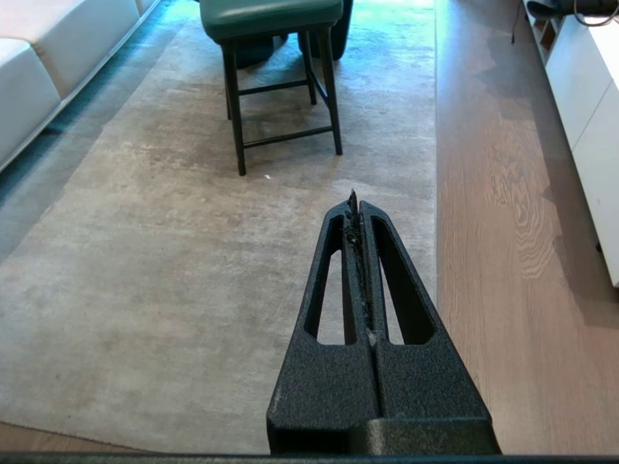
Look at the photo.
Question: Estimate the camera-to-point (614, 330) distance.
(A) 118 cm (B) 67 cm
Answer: A

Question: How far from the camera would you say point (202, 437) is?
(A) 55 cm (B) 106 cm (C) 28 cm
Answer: B

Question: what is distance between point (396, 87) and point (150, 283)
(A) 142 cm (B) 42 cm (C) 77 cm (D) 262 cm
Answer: A

